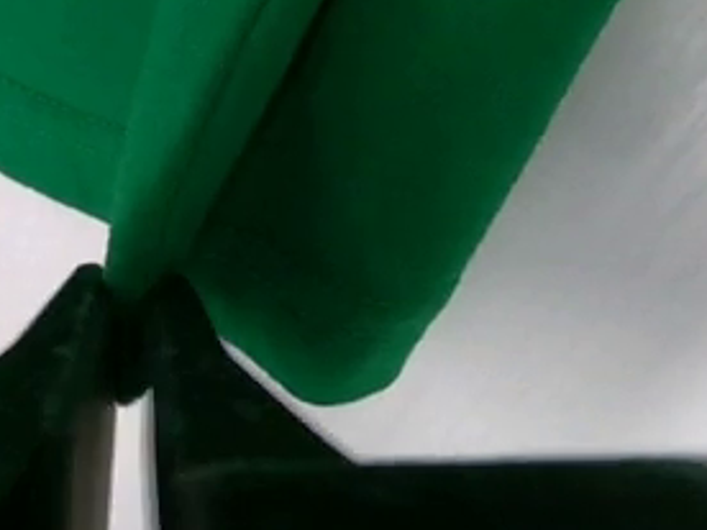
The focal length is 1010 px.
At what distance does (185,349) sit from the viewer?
0.105 meters

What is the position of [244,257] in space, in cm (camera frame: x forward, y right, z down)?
(15.1, -1.6, -0.1)

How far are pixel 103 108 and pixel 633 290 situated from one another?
8.2 centimetres

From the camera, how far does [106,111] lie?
0.494 ft

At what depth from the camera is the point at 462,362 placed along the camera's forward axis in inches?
6.72

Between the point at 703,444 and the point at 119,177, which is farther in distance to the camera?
the point at 703,444

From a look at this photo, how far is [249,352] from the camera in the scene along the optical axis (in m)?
0.156

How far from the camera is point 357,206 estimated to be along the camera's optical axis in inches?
5.62

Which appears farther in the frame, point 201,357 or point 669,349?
point 669,349

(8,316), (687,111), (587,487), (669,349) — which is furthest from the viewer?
(8,316)

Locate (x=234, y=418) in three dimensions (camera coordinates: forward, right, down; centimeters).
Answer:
(8.7, -1.0, 1.3)

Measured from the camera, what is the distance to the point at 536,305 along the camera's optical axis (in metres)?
0.159

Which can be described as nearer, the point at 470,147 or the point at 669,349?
the point at 470,147

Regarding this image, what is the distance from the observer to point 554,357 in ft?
0.538

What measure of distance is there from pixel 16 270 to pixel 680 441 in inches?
4.75

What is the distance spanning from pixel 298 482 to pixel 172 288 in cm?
9.4

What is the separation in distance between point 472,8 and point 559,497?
97mm

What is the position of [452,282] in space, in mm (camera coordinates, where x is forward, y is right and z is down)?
(147, 13, 2)

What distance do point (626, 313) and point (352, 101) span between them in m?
0.052

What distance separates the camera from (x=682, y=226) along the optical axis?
14.3 cm

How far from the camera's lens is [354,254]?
0.147 meters

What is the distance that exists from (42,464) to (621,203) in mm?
94

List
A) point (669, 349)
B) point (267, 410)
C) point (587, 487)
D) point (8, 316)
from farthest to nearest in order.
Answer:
point (8, 316), point (669, 349), point (267, 410), point (587, 487)
